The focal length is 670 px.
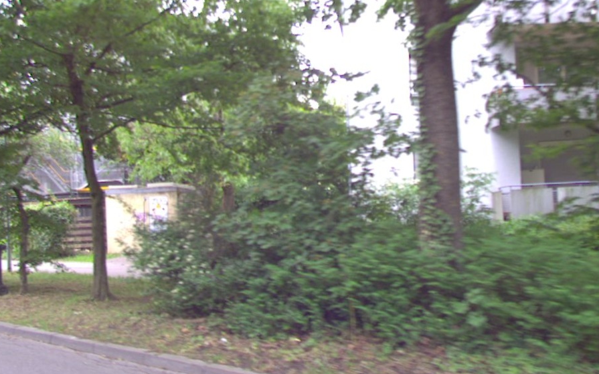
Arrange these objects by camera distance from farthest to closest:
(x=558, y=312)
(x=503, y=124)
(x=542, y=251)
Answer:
1. (x=503, y=124)
2. (x=542, y=251)
3. (x=558, y=312)

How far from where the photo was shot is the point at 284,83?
8.53 meters

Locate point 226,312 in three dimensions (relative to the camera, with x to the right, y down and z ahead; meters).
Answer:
(-0.90, 1.50, 8.20)

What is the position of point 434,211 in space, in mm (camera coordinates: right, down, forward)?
(1293, 229, 6351)

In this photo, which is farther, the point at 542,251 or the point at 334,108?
the point at 334,108

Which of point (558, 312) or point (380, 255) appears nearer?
point (558, 312)

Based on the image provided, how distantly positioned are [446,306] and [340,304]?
121cm

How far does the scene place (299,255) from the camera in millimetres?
6972

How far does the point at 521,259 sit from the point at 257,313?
2996 mm

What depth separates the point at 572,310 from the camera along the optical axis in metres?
5.18

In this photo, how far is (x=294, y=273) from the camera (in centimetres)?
710

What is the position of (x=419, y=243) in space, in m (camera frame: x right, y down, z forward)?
(1.17, 0.53, 6.44)

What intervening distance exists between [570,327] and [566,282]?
467 millimetres

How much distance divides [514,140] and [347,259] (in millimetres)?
14139

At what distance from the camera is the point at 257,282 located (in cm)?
752

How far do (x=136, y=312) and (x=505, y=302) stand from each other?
675 cm

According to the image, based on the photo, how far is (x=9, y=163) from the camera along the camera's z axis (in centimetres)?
1530

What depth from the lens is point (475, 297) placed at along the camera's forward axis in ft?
19.2

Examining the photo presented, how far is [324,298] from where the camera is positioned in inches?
261

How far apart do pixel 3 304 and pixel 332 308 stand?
773 cm

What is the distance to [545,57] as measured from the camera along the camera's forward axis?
711 cm

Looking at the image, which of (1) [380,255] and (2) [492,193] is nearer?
(1) [380,255]

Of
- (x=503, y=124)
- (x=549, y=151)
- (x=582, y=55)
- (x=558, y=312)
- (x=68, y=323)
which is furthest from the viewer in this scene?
(x=503, y=124)
